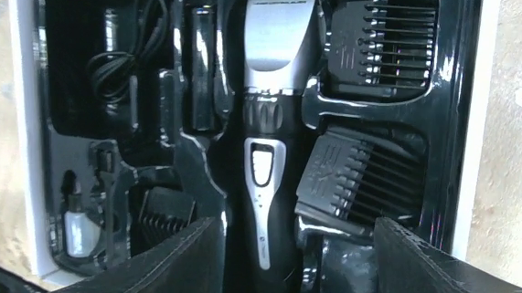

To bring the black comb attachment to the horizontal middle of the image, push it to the left.
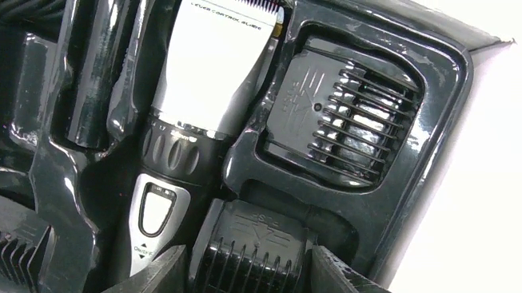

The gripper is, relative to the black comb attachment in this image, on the right.
